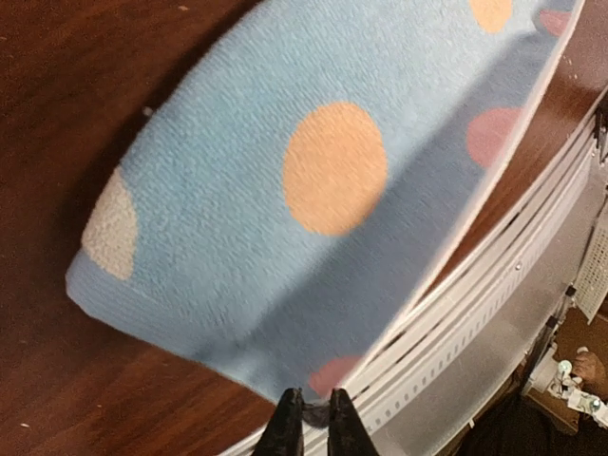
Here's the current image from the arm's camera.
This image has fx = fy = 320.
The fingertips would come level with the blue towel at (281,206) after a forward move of 1.6 inches.
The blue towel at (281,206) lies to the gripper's left.
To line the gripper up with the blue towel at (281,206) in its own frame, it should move 0.5 inches left and 2.0 inches up.
